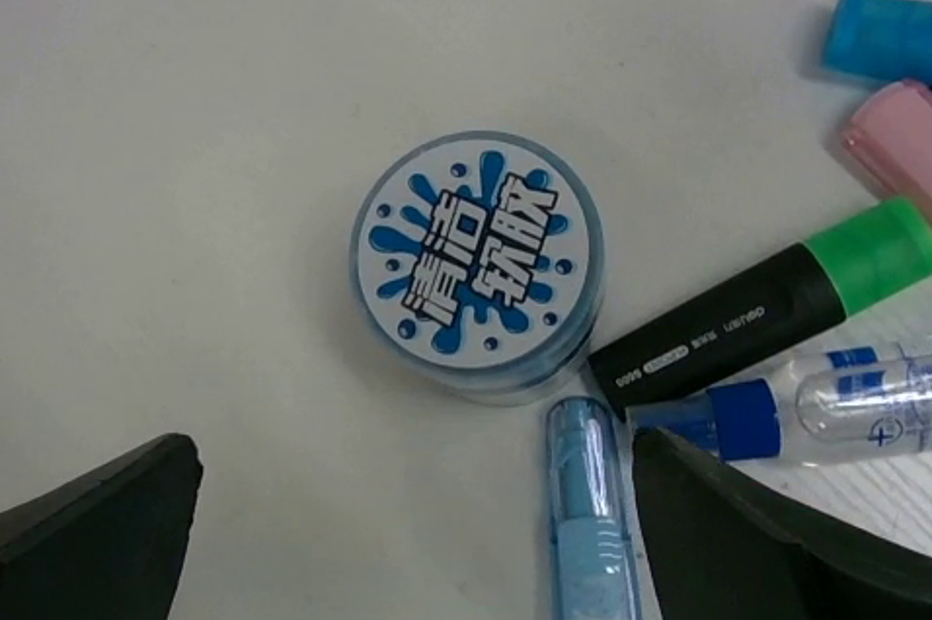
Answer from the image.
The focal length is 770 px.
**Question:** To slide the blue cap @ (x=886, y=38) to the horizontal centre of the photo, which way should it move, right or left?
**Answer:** left

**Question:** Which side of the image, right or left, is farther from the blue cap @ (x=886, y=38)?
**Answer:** left

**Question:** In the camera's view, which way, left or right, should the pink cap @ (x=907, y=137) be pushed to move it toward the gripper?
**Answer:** left

